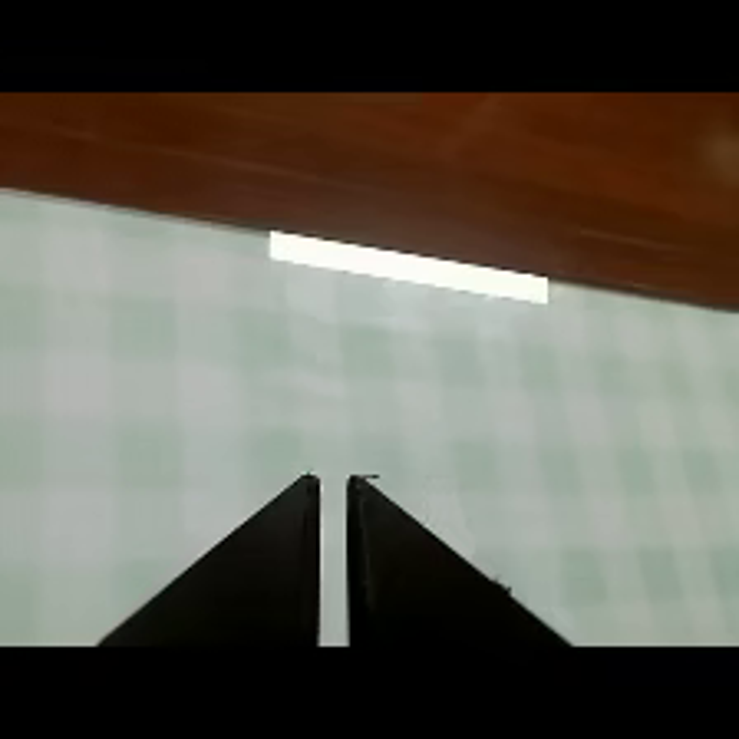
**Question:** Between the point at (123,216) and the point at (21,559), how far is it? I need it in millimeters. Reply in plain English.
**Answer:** Measured in 3D, the distance from the point at (21,559) to the point at (123,216) is 222 mm.

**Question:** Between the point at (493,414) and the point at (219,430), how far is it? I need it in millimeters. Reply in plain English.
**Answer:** Measured in 3D, the distance from the point at (219,430) to the point at (493,414) is 214 mm.

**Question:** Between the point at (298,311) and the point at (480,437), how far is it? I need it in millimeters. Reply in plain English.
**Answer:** Measured in 3D, the distance from the point at (480,437) to the point at (298,311) is 159 mm.

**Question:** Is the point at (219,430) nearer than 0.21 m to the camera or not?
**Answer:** No

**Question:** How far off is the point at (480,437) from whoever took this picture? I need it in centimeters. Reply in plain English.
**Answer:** The point at (480,437) is at a depth of 57.3 cm.

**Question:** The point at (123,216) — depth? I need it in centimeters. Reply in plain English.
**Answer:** The range from the camera to the point at (123,216) is 50.5 cm.

